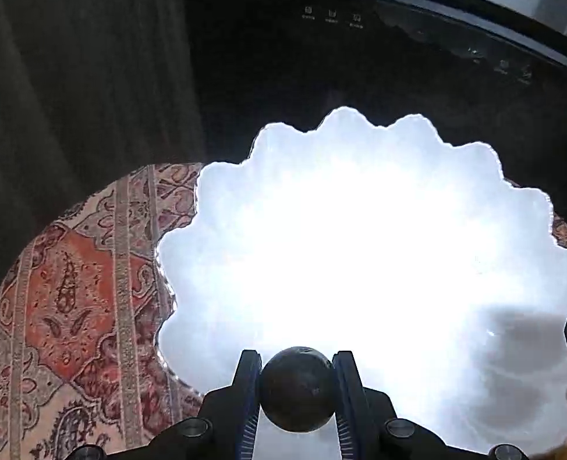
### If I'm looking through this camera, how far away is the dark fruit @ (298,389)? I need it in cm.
10.1 centimetres

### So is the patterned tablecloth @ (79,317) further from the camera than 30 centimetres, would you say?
no

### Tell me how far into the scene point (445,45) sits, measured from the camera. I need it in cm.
31.4 centimetres

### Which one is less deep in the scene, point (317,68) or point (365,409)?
point (365,409)

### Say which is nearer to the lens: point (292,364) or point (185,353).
point (292,364)

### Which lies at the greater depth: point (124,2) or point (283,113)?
point (283,113)

